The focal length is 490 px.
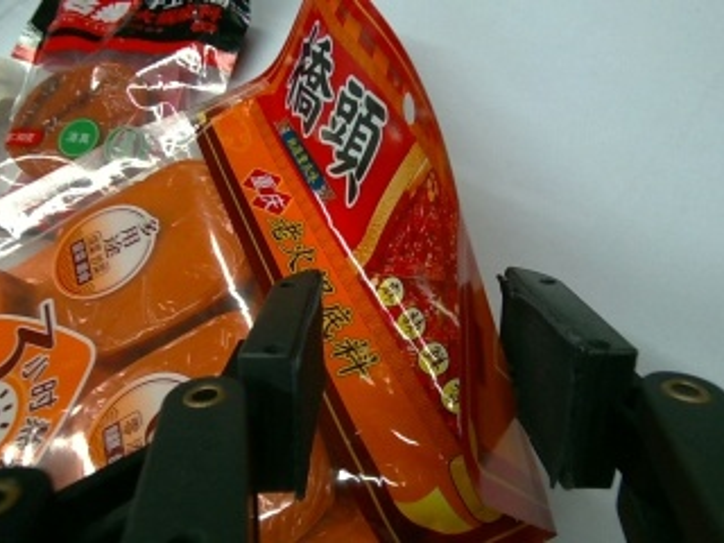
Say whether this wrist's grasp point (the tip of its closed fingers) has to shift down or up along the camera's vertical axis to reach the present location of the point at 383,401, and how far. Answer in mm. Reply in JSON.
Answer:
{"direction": "down", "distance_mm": 22}

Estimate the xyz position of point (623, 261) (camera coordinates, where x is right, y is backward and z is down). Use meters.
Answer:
(0.071, -0.133, -0.003)

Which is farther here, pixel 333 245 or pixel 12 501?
pixel 333 245

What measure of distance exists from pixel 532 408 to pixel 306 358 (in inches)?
1.57

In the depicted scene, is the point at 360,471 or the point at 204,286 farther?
the point at 204,286

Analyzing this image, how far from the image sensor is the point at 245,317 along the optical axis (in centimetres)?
13.4

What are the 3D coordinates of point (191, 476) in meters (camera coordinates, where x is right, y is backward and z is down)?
(-0.019, -0.054, 0.022)

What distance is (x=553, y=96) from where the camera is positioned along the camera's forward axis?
6.60 inches

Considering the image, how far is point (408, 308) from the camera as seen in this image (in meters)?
0.129

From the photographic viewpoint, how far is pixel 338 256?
142 millimetres

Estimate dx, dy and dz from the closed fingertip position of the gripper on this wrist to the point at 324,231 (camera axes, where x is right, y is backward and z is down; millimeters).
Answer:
(-22, -36, -21)

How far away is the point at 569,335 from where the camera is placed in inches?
2.86

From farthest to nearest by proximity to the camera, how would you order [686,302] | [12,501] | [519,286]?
[686,302] > [519,286] > [12,501]

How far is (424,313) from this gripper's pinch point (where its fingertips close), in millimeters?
16

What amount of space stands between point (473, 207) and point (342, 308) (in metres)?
0.055

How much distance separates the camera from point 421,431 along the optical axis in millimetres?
112

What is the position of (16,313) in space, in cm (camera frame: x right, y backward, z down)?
(-10.5, -15.0, 1.3)

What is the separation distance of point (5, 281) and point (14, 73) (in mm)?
163

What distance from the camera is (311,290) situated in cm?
9.3

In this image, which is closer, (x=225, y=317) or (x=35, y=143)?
(x=225, y=317)

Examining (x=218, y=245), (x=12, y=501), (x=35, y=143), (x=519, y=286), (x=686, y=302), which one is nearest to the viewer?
(x=12, y=501)

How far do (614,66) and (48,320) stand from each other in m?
0.200

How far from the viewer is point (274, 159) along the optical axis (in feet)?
0.550

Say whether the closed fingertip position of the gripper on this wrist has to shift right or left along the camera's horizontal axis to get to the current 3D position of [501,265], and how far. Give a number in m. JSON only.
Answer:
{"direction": "right", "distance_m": 0.029}

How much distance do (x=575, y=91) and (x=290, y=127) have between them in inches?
3.90

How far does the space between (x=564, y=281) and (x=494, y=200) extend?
3.5cm

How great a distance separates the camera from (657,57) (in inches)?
6.47
